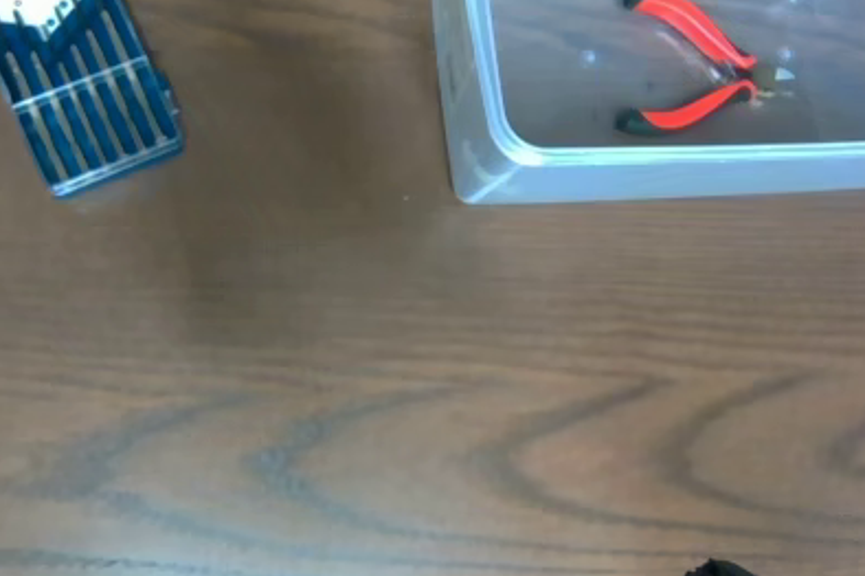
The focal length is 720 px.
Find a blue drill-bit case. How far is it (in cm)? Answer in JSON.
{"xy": [84, 86], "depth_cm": 34.5}
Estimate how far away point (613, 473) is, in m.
0.366
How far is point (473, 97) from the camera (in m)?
0.299
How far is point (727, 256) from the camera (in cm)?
38.8
